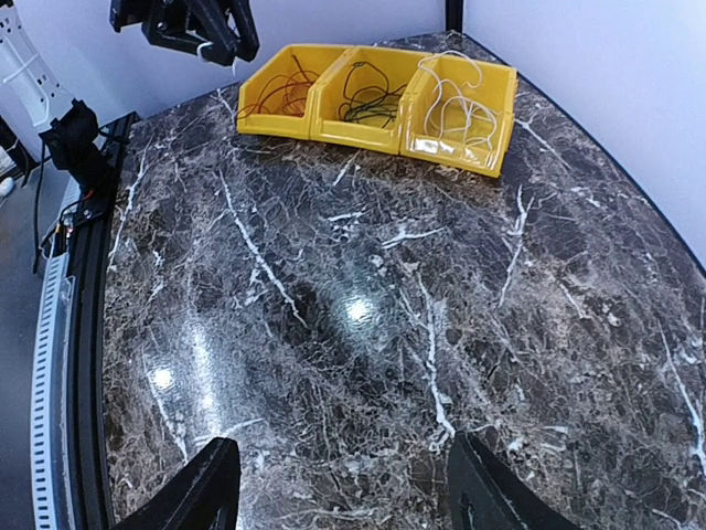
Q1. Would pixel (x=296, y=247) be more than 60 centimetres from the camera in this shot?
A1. No.

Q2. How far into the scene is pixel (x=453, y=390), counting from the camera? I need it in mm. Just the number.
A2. 306

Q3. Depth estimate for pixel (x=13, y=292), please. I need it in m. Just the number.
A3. 0.442

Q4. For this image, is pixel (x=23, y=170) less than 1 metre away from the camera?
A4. Yes.

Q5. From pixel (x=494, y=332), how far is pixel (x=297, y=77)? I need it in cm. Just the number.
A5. 48.8

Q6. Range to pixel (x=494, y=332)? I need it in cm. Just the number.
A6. 32.8

